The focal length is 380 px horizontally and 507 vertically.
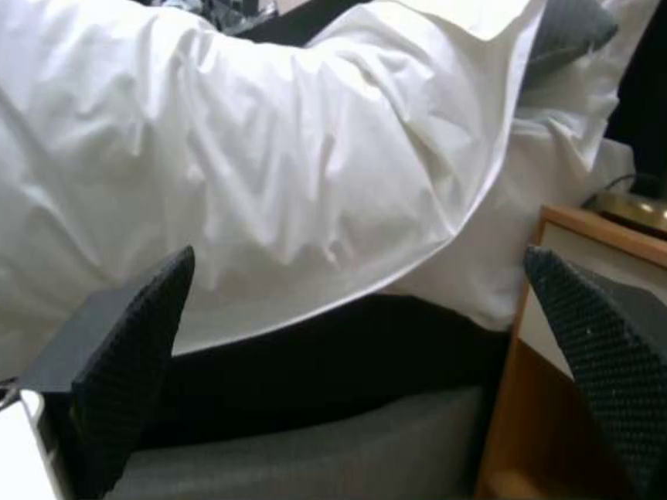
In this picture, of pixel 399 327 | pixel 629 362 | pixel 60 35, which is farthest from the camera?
pixel 399 327

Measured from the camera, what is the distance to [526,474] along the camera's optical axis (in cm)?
62.0

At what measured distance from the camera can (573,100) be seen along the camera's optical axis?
50.6 centimetres

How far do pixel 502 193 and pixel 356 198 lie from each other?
242mm

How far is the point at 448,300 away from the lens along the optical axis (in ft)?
1.607

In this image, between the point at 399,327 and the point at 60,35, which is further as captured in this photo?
the point at 399,327

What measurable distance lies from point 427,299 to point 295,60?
26.2 cm

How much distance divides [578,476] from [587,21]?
1.795 feet

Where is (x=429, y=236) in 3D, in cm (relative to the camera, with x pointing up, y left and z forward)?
(0.9, -8.6, 34.3)

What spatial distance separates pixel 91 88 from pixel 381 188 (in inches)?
9.65

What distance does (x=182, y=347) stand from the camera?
34.6 centimetres

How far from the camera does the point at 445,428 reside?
56.2cm

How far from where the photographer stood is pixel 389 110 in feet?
1.153

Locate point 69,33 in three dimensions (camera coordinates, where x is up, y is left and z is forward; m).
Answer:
(0.129, 0.209, 0.297)

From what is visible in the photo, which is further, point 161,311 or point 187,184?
point 187,184

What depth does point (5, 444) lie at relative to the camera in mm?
62

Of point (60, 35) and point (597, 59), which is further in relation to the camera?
point (597, 59)

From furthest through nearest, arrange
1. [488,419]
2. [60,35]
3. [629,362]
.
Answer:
1. [488,419]
2. [60,35]
3. [629,362]

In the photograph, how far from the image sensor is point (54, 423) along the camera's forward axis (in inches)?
2.76

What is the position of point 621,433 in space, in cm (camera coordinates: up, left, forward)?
(-3.1, -6.4, 8.5)

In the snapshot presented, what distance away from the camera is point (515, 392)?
0.577 meters

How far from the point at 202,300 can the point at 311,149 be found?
142 mm

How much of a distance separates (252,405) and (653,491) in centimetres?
39.1
